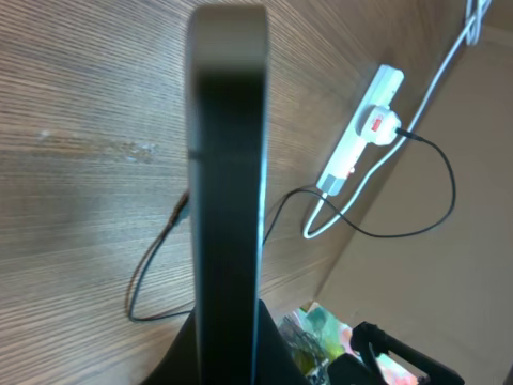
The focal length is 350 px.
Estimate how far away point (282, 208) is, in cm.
50.3
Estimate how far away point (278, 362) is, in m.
0.06
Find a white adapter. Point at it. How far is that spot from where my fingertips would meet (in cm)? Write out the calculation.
Where the fingertips would meet: pixel (227, 316), depth ~ 9.5 cm
White adapter: pixel (388, 78), depth ~ 48.9 cm
Ahead = object depth - fingertip depth = 48.9 - 9.5 = 39.4 cm
Right of the fingertips ~ 22.4 cm
Down from the fingertips ~ -19.7 cm
Total distance = sqrt(ahead**2 + right**2 + down**2) = sqrt(39.4**2 + 22.4**2 + (-19.7)**2) = 49.4 cm
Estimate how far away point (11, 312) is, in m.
0.25
